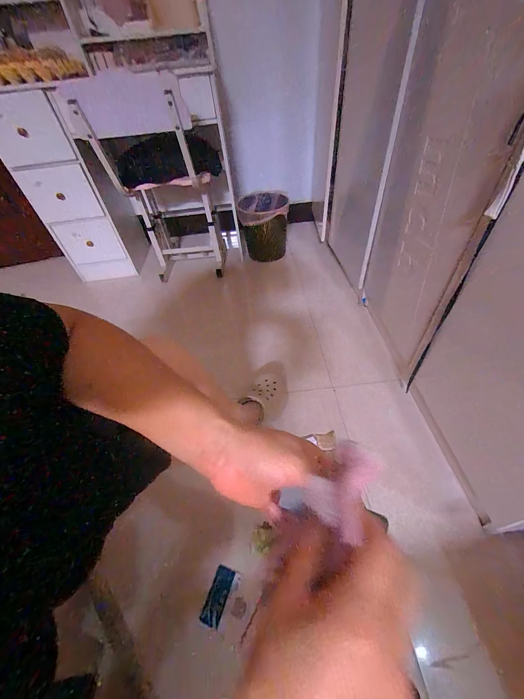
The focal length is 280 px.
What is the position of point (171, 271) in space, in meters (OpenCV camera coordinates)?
(-0.436, -0.388, 1.350)

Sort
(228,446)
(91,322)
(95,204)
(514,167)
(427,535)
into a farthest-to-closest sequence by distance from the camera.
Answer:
1. (95,204)
2. (427,535)
3. (514,167)
4. (91,322)
5. (228,446)

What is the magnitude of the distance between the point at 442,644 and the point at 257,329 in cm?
89.4

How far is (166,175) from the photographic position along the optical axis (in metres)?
0.983

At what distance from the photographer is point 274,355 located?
96.2 cm

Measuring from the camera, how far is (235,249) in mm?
1597

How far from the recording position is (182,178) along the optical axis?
3.302 ft

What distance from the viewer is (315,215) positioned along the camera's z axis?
150.9cm

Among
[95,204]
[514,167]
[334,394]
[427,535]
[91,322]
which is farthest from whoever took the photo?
[95,204]

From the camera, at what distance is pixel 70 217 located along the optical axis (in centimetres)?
113.2

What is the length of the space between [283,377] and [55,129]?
1.063 meters

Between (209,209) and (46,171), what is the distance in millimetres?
650

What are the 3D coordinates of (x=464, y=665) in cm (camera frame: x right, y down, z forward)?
(35.3, 54.3, 50.4)

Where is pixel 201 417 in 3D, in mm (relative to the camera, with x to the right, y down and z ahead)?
(-50, 56, 240)

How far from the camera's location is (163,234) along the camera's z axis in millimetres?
1383

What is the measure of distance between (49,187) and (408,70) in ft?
3.987

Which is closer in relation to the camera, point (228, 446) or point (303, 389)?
point (228, 446)

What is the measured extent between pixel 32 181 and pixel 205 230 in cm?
74.3

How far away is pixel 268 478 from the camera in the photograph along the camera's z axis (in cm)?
22.1

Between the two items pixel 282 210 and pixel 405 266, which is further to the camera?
pixel 282 210

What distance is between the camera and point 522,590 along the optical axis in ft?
1.684

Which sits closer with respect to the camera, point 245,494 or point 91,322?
point 245,494

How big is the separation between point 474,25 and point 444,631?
3.500 ft
